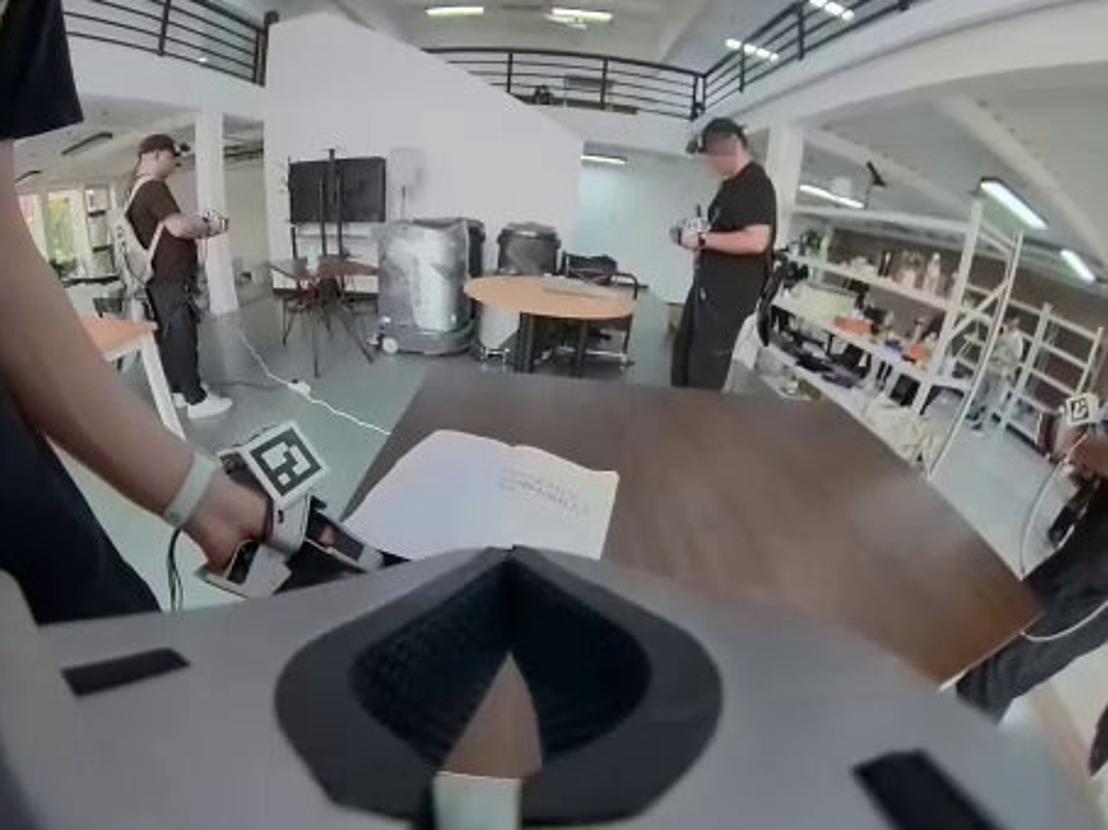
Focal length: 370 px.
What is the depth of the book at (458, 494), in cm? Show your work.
Physical span ≈ 36.4 cm
Opposite edges: (367, 494), (616, 494)
Span in pixels = 616 - 367 = 249 px
Distance = focal length × physical span / span in pixels = 370 × 36.4 / 249 = 54.1 cm
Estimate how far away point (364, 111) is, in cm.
353.0
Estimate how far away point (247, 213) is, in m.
5.510
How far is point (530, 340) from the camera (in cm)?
199.5
